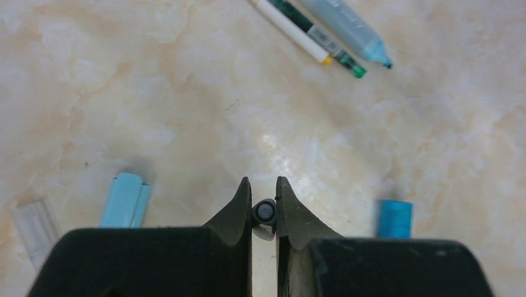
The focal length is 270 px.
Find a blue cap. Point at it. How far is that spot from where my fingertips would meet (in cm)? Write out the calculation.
Where the fingertips would meet: at (267, 183), depth: about 14.9 cm
Blue cap: at (395, 210), depth: about 21.6 cm
Ahead = object depth - fingertip depth = 21.6 - 14.9 = 6.7 cm
Right of the fingertips: about 10.4 cm
Down from the fingertips: about 3.1 cm
Distance = sqrt(ahead^2 + right^2 + down^2) = sqrt(6.7^2 + 10.4^2 + 3.1^2) = 12.8 cm
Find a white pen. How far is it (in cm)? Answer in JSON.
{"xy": [296, 34], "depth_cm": 20.9}
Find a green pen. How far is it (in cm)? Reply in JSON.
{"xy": [294, 15], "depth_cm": 21.0}
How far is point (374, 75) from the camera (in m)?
0.235
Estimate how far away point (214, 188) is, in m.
0.195
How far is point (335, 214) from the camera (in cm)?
21.9
